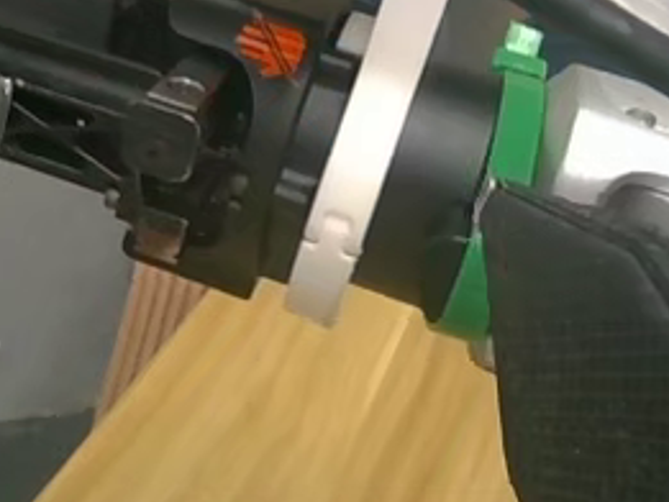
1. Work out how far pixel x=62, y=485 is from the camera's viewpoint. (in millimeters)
413 mm
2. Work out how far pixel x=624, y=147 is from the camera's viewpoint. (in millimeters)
188 mm
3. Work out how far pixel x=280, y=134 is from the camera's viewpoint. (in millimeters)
169 mm
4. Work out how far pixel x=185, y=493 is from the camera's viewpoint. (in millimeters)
418 mm
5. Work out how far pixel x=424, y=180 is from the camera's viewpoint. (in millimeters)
175 mm
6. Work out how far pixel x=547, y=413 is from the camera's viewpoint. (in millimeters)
91 mm
